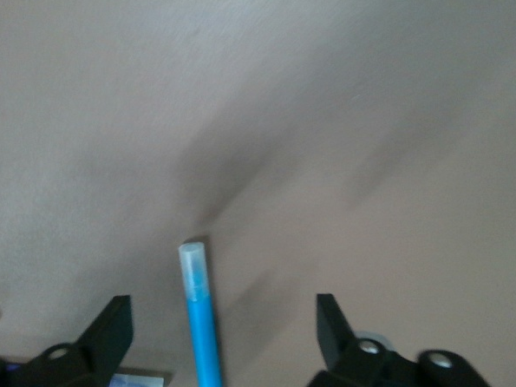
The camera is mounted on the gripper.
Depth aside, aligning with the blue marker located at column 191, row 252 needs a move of 2.3 cm to the left and 1.0 cm up.
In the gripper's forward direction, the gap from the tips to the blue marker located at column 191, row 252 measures 4.4 cm.
